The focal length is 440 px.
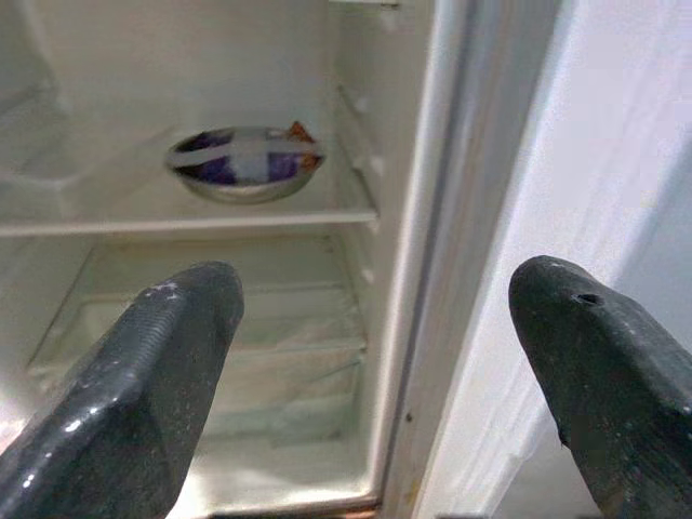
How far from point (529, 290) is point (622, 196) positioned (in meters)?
0.124

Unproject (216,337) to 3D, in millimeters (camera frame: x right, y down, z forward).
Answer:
(-26, 16, 87)

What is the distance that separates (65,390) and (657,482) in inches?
3.12

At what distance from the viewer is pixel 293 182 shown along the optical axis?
16.89 inches

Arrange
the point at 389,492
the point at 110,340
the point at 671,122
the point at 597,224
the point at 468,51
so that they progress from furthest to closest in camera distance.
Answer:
the point at 389,492
the point at 468,51
the point at 597,224
the point at 671,122
the point at 110,340

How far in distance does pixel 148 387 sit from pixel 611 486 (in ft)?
0.232

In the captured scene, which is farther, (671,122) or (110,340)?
(671,122)

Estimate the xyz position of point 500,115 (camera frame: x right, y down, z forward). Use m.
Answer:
(0.085, -0.081, 0.247)

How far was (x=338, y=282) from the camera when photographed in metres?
0.631

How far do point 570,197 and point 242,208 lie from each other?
0.298 metres

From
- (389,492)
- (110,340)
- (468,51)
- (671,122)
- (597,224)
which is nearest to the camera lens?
(110,340)

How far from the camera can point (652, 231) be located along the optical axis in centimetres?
19.0

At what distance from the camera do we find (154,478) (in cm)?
6.4

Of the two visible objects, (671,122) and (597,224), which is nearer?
(671,122)

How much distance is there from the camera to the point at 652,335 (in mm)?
66

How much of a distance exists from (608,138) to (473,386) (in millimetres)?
205

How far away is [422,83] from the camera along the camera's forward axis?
11.10 inches

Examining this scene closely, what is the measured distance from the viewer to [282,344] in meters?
0.533

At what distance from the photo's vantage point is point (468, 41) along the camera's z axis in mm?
241

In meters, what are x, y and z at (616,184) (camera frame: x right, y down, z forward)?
(0.113, -0.031, 0.184)

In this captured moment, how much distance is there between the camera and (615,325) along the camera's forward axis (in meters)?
0.068

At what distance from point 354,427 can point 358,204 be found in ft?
1.168

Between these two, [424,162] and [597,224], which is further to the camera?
[424,162]
